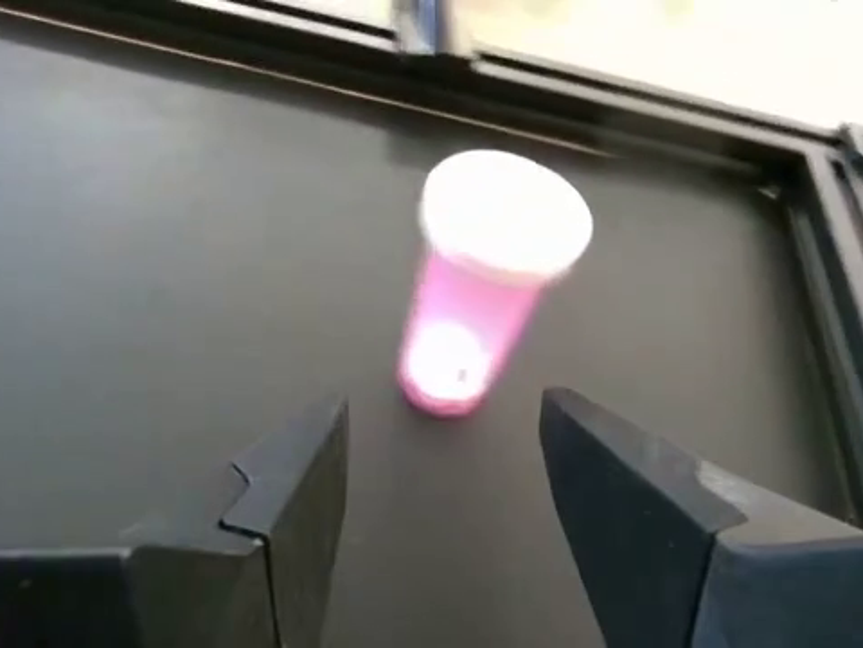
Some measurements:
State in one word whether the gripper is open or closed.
Open
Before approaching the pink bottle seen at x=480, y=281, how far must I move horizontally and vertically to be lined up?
0.1 inches to the right / 1.1 inches up
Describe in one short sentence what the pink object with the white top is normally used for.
It looks like a small container, normally used for holding things inside.
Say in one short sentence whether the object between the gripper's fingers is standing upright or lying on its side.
It is standing upright.
